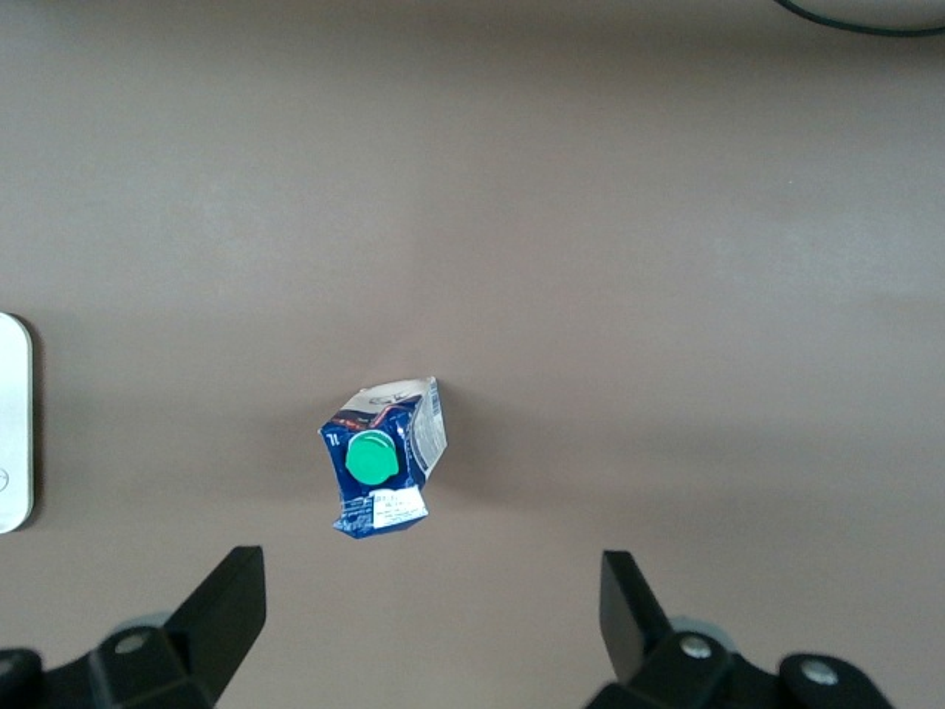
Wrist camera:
Distance the end effector must still advance to draw even with the green cap? No need to be exact. Don't use digits.

seven inches

Is the gripper's aim off the green cap by no more than 1 inch? Reply YES or NO.

NO

